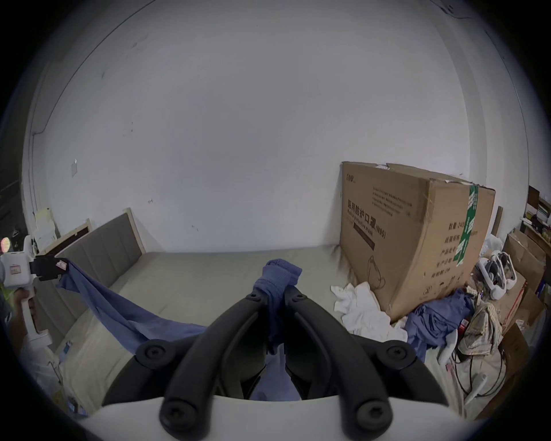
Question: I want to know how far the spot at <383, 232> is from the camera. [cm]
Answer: Around 47.2 cm.

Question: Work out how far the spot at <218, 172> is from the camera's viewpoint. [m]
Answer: Around 0.863 m.

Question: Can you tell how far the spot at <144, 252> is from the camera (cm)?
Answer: Around 107.0 cm.

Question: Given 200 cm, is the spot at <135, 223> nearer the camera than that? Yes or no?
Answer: Yes.

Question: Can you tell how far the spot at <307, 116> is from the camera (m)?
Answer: Around 0.735 m.

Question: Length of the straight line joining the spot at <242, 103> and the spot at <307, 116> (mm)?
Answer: Around 355 mm.

